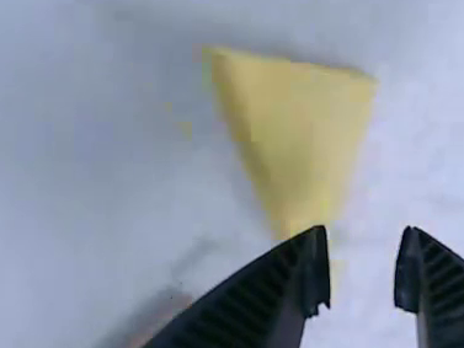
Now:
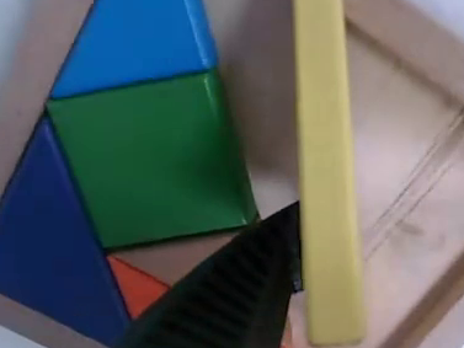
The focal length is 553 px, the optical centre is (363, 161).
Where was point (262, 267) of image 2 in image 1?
on the gripper
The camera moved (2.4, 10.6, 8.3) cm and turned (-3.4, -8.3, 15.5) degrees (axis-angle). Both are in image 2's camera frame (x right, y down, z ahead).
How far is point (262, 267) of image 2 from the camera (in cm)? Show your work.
In image 1: it moves with the camera, so can't triangulate
Depth ≈ 10.6 cm
